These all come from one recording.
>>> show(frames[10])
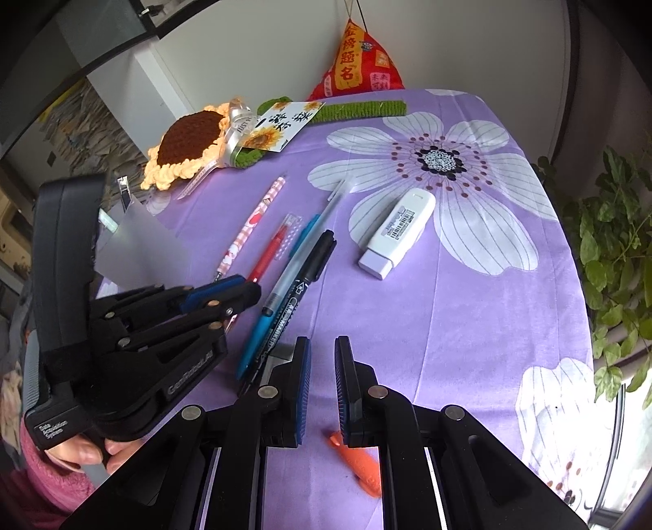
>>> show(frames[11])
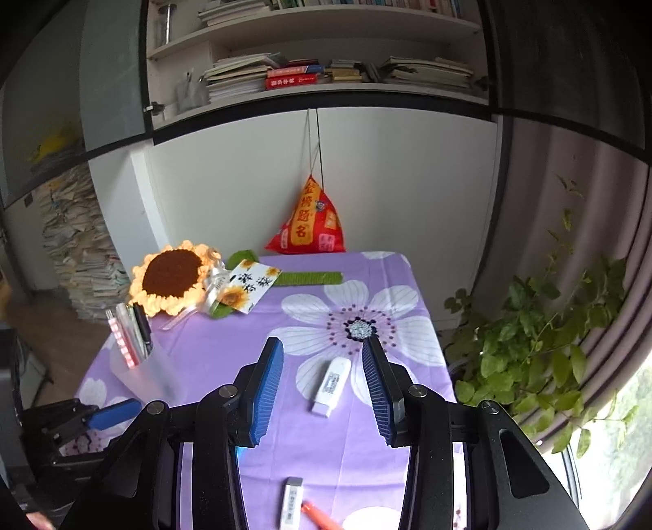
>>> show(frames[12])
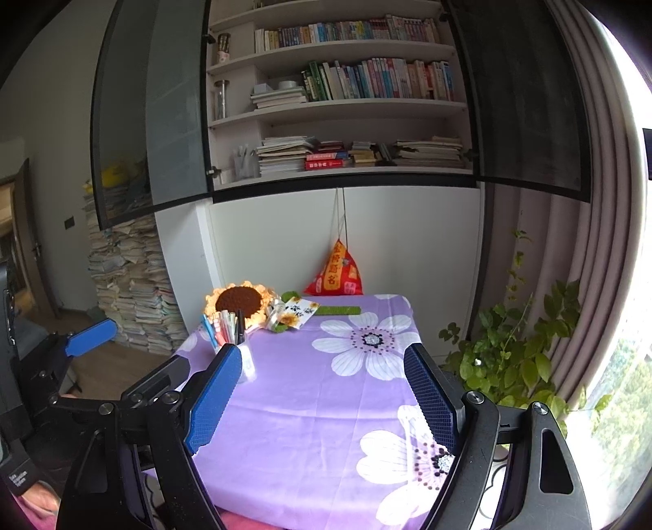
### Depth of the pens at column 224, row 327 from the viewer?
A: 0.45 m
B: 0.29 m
A

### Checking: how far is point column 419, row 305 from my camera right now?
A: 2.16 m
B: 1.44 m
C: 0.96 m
C

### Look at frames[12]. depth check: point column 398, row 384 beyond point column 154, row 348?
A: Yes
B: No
B

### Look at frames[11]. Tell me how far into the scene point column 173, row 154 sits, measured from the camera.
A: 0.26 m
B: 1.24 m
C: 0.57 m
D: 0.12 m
C

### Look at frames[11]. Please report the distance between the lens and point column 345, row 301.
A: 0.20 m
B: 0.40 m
B

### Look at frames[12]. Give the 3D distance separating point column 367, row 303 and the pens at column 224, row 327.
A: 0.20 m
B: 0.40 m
B

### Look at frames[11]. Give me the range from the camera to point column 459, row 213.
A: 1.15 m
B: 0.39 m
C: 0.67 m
C

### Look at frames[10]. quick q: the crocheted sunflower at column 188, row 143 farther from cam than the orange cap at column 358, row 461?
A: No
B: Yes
B

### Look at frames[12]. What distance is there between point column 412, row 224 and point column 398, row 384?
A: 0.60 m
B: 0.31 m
A

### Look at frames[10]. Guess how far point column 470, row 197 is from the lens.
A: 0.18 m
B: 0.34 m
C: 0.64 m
A

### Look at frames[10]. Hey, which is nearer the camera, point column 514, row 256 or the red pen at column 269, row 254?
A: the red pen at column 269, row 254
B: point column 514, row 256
B

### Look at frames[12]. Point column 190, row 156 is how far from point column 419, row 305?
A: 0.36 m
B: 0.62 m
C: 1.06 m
C

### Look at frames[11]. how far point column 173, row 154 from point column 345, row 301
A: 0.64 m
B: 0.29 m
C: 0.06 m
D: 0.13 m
A

